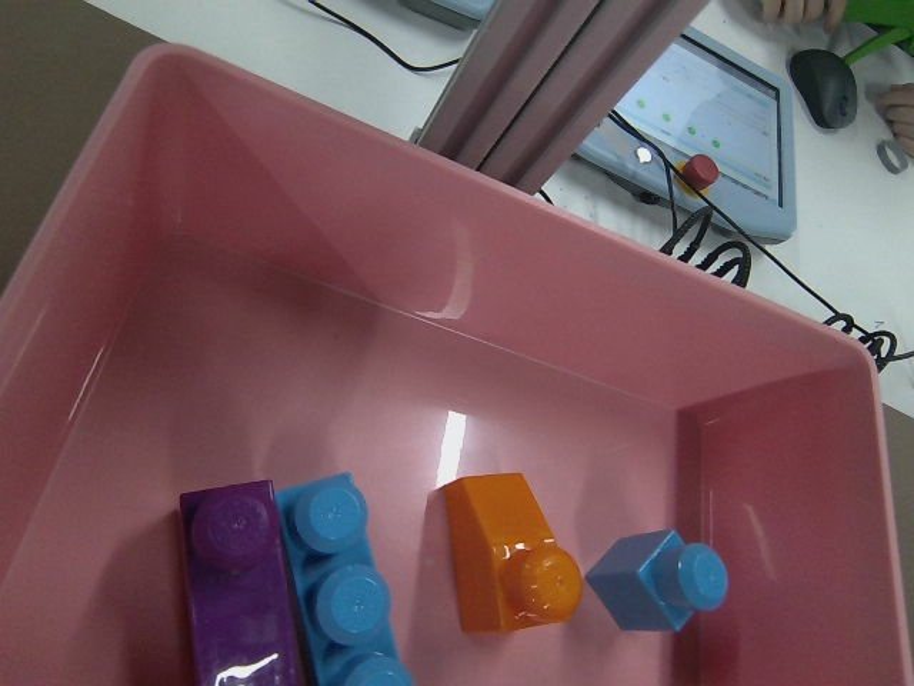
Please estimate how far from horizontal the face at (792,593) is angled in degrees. 87
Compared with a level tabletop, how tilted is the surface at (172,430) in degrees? 2
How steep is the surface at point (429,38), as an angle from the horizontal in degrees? 0
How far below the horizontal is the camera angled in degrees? 58
